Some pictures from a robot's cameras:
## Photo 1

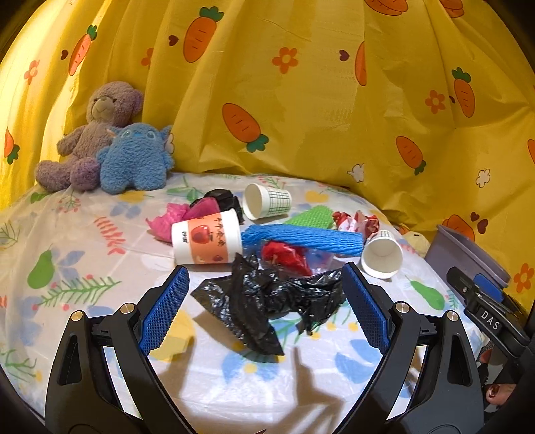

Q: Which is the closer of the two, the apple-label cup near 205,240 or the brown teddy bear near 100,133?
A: the apple-label cup
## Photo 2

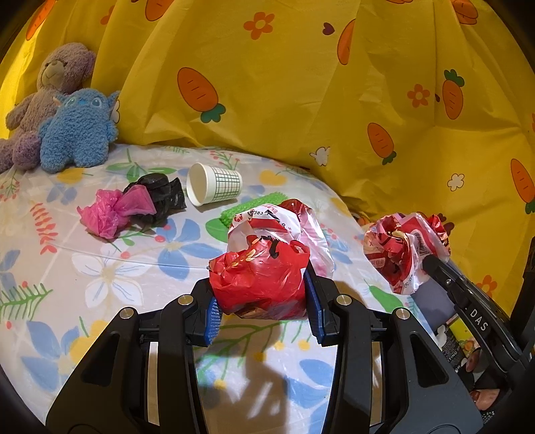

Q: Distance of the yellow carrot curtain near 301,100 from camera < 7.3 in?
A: no
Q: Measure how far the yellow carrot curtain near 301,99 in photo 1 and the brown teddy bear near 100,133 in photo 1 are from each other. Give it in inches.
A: roughly 22.1 in
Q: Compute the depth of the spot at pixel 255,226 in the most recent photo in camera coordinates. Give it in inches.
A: roughly 4.9 in
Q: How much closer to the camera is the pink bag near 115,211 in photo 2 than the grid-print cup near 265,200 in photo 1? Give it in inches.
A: 6.1 in
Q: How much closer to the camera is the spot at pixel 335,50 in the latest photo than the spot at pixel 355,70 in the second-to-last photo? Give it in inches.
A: 2.3 in
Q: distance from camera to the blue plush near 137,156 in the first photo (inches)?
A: roughly 15.1 in
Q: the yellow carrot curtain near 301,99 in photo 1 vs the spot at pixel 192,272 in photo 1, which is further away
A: the yellow carrot curtain near 301,99 in photo 1
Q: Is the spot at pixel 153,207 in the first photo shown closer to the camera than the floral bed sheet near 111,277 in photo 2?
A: no
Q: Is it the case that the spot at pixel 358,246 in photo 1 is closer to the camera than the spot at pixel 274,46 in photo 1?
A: yes
